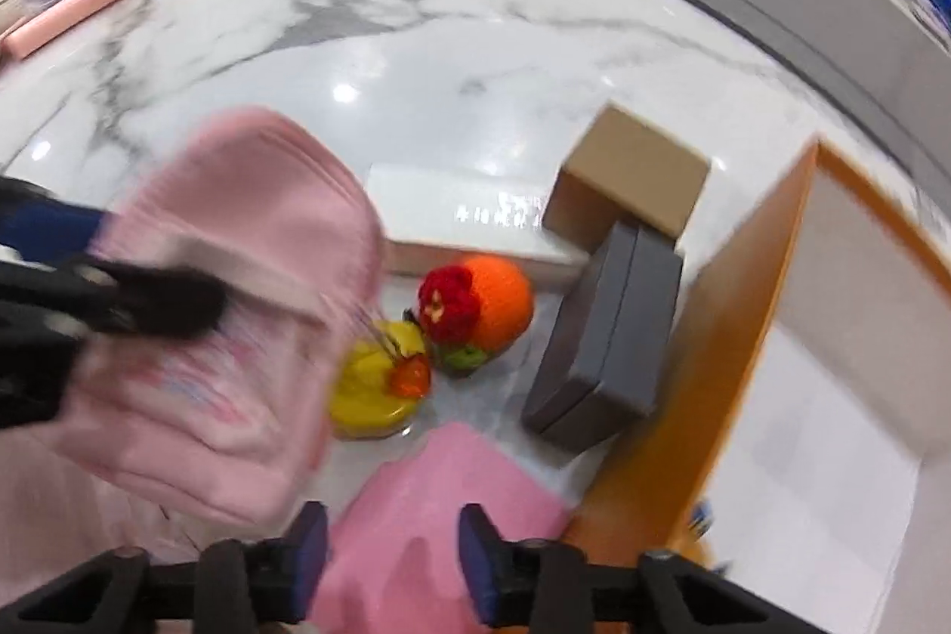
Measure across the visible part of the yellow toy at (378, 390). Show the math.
Real size ≈ 5.7 cm
Edges: (349, 439), (417, 326)
Size in pixels = sqrt((417 - 349)^2 + (439 - 326)^2) = 132 px
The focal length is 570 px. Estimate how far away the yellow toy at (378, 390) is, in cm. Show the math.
Depth = focal length * real size / size in pixels = 570 * 5.7 / 132 = 24.6 cm
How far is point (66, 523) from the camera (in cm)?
22.0
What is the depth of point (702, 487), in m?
0.128
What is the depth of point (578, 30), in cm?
35.0
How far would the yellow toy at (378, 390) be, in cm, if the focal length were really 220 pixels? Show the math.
Depth = focal length * real size / size in pixels = 220 * 5.7 / 132 = 9.5 cm
